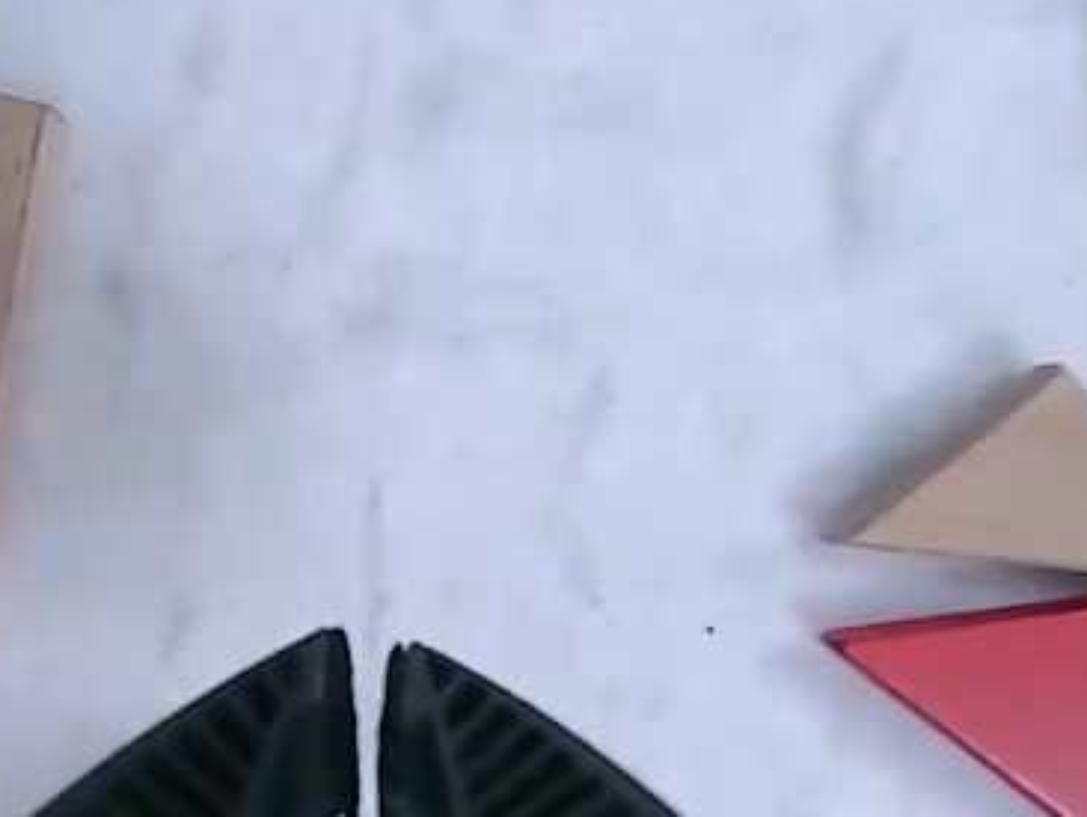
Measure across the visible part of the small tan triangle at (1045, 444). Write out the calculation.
True size: about 2.3 cm
Edge pixels: (1032, 564), (1055, 363)
Apparent size = sqrt((1055 - 1032)^2 + (564 - 363)^2) = 202 px
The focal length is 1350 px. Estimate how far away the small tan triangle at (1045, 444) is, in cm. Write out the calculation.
Depth = focal length * true size / apparent size = 1350 * 2.3 / 202 = 15.4 cm
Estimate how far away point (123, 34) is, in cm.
16.8
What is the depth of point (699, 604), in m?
0.168
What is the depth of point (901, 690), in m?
0.160
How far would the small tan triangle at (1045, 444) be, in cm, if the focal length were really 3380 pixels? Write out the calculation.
Depth = focal length * true size / apparent size = 3380 * 2.3 / 202 = 38.5 cm
